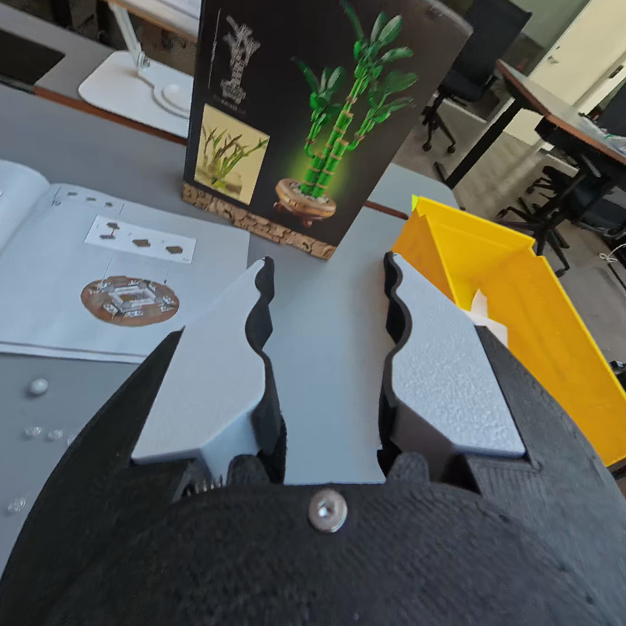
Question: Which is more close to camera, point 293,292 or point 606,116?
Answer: point 293,292

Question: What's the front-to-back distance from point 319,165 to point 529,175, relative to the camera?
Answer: Something like 3.152 m.

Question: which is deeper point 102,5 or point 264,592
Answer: Point 102,5 sits farther back.

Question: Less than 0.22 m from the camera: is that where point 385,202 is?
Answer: nope

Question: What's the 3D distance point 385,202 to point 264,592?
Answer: Roughly 0.566 m.

